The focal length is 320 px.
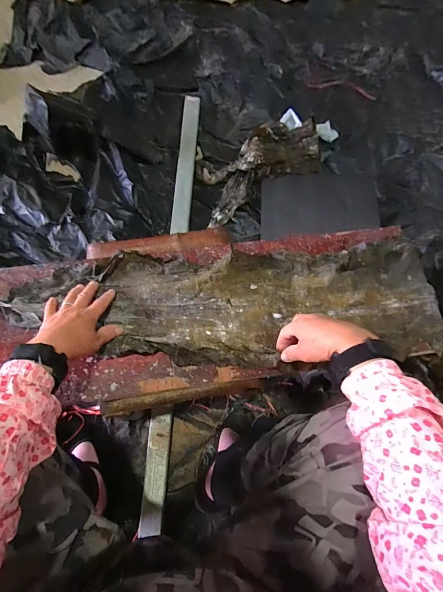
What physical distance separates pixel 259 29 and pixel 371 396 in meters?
1.47

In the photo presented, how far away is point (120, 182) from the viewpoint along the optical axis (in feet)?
3.21

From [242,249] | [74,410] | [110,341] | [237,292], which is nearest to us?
[110,341]

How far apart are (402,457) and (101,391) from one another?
0.39 metres

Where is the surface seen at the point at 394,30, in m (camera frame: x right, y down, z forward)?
(0.651, -0.988, 1.431)

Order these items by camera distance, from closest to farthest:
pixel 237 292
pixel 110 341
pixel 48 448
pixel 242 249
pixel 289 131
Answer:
1. pixel 48 448
2. pixel 110 341
3. pixel 237 292
4. pixel 242 249
5. pixel 289 131

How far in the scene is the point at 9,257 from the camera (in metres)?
0.86

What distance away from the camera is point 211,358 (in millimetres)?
487

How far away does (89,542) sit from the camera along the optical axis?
349 millimetres

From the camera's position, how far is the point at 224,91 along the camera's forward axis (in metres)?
1.20

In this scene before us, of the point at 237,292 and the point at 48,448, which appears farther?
the point at 237,292

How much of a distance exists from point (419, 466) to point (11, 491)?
1.270 ft

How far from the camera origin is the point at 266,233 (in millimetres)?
973

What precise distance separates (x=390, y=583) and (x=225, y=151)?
3.635 feet

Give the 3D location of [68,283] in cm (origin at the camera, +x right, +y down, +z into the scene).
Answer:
(-25.4, -1.6, 51.7)

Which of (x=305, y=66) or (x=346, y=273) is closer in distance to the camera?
(x=346, y=273)

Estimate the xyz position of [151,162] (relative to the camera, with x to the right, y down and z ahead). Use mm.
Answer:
(-223, -401, 1044)

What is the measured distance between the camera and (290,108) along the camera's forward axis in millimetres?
1128

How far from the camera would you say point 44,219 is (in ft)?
2.93

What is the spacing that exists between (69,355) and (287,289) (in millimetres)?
359

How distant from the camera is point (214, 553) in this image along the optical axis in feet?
1.18

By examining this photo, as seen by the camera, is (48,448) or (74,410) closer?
(48,448)

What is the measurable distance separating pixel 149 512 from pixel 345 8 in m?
1.86
